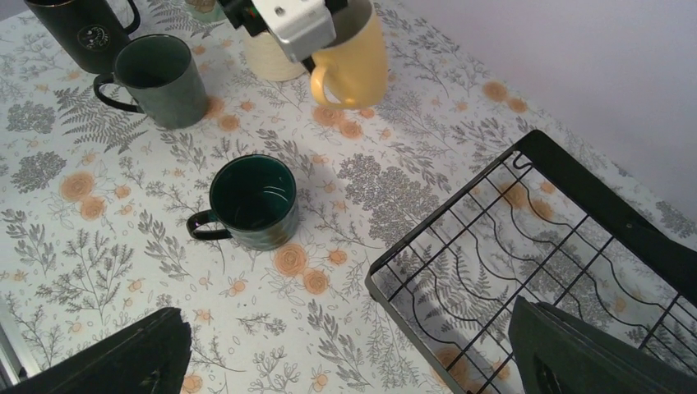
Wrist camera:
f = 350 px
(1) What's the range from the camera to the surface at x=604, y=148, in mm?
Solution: The camera is separated from the surface at x=604, y=148 by 509 millimeters.
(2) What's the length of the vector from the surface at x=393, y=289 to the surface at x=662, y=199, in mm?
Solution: Measured point to point, the surface at x=393, y=289 and the surface at x=662, y=199 are 406 millimeters apart.
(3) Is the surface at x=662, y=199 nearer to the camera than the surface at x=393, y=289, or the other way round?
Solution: Of the surface at x=393, y=289 and the surface at x=662, y=199, the shallower in depth is the surface at x=393, y=289.
